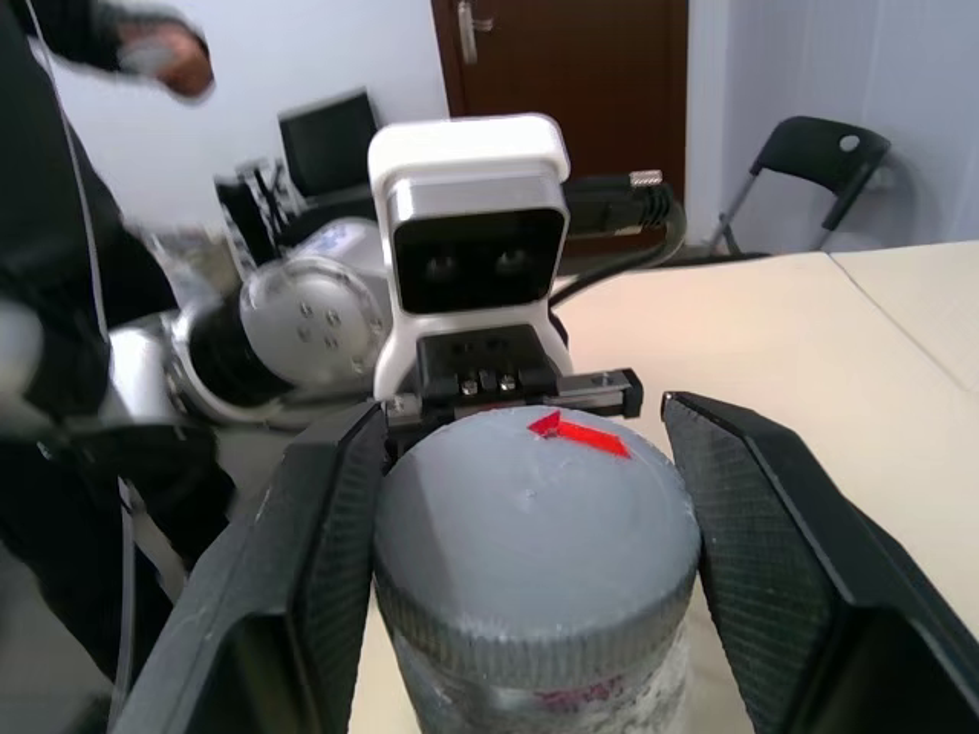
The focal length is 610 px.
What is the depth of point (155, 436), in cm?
29.5
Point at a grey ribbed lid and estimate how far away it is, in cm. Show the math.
Position in the image: (536, 557)
Edges: (375, 547), (698, 547)
Size in the image = 698 − 375 = 323 px
Real size ≈ 4.4 cm
Distance = focal length × real size / size in the image = 610 × 4.4 / 323 = 8.3 cm
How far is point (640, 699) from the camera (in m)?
0.08
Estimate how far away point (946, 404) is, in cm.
39.8
